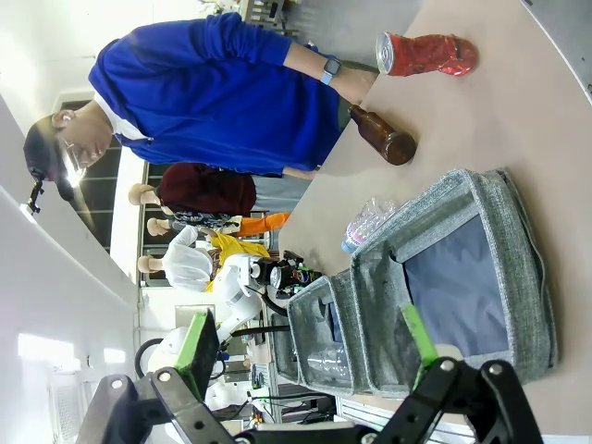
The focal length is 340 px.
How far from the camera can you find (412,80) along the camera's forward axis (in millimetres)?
469

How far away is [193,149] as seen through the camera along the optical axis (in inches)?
30.56

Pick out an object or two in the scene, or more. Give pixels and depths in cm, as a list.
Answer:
- red can (425, 55): 32.4 cm

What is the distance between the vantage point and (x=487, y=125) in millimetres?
336

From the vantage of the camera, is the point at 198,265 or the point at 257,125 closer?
the point at 257,125

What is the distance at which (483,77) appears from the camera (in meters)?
0.330

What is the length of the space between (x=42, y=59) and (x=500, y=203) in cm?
476.7

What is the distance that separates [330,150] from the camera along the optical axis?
82.9 centimetres

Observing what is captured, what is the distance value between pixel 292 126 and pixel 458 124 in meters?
0.441

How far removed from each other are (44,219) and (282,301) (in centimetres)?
273.8

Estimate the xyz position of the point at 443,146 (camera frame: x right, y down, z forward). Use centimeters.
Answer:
(19.9, -11.2, 41.7)

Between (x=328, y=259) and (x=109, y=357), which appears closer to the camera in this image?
(x=328, y=259)

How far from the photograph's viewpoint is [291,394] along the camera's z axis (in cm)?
237.1

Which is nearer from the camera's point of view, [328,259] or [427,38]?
[427,38]

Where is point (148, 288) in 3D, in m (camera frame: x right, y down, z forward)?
(-2.625, 1.048, 5.468)

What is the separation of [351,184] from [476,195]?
1.425ft

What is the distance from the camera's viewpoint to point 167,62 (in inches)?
23.37

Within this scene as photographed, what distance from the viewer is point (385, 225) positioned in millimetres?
424
